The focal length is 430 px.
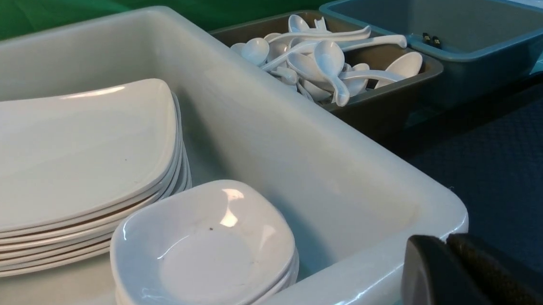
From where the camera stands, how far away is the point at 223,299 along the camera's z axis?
31.0cm

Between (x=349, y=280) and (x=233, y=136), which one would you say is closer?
(x=349, y=280)

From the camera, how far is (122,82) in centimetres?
59.0

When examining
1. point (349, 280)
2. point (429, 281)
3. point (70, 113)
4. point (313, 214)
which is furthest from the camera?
point (70, 113)

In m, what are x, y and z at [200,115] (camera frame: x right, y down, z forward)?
(-0.086, -0.045, 0.523)

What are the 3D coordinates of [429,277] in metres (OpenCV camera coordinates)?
(0.035, 0.028, 0.095)

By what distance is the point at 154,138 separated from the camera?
17.82 inches

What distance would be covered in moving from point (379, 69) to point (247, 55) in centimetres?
17.7

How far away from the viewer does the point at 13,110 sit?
0.511 m

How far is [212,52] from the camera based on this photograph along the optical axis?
445 mm

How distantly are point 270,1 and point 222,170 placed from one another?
0.320 metres

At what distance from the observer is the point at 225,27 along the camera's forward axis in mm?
665

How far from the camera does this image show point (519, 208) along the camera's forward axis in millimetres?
422

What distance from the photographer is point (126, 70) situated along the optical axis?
58.6 centimetres

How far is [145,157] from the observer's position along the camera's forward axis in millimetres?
427

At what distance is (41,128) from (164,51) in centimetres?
18.0

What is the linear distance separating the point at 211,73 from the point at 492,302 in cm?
39.4

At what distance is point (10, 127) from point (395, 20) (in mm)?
635

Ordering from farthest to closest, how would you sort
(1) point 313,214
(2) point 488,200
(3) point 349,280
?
(2) point 488,200 → (1) point 313,214 → (3) point 349,280

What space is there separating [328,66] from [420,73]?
0.113 m

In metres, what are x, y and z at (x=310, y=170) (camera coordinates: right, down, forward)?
(0.029, 0.014, 0.324)

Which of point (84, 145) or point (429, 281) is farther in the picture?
point (84, 145)
